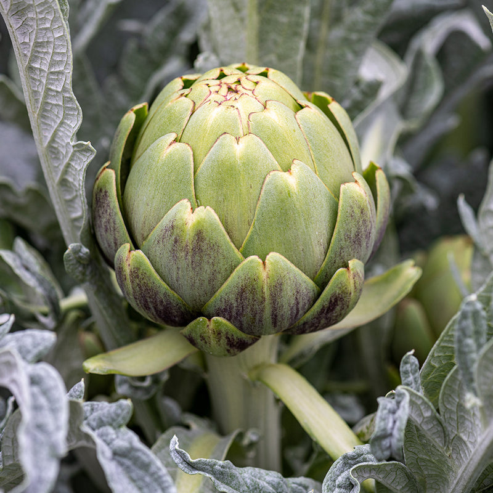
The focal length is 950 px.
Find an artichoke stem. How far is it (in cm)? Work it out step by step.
Location: (248, 400)
Endpoints: (236, 355), (265, 468)
Size in the image = √((265 − 236)² + (468 − 355)²) = 117 px
Actual size ≈ 4.7 cm
Depth = focal length × actual size ÷ size in the image = 950 × 4.7 ÷ 117 = 38.2 cm
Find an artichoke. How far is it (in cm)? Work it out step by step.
Location: (238, 209)
Endpoints: (100, 170), (376, 246)
Size in the image = √((376 − 100)² + (246 − 170)²) = 286 px
Actual size ≈ 9.6 cm
Depth = focal length × actual size ÷ size in the image = 950 × 9.6 ÷ 286 = 31.9 cm
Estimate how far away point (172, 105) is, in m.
0.334
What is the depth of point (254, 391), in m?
0.377
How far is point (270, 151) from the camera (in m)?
0.319
